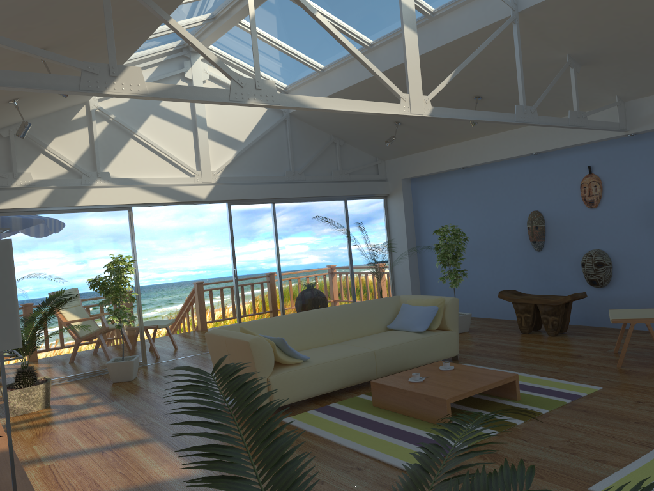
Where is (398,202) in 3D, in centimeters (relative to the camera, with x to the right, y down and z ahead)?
(117, -70, 922)

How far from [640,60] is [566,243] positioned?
2.41 meters

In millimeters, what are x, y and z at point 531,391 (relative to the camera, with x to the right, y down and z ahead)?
(1619, 1154, 4480)

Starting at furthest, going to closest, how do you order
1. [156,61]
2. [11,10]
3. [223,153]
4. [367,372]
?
[223,153] > [156,61] > [367,372] > [11,10]

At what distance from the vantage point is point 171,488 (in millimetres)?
3301

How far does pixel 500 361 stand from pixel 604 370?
0.96m

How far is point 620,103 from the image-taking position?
20.1 ft

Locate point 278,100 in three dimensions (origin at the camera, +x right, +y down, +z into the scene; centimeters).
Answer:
(-31, -93, 362)

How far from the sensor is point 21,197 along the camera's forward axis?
623 centimetres

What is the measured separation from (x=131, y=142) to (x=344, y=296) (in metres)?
3.85

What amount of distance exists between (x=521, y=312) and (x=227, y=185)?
4.17 m

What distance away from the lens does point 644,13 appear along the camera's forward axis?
4816 mm

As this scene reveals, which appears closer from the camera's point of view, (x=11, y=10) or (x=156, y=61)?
(x=11, y=10)

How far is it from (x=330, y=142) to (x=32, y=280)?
15.0 feet

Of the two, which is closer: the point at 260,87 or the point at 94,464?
the point at 260,87

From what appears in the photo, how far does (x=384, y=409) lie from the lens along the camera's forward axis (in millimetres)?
4373

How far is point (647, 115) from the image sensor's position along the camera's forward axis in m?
6.01

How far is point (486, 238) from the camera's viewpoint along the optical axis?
810 cm

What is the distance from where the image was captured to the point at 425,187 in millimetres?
8982

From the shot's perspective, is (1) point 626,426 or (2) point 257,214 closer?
(1) point 626,426

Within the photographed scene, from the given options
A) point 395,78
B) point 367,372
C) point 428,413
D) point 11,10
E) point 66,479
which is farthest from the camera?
point 395,78

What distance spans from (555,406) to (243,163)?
209 inches

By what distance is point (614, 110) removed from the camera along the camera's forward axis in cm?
629
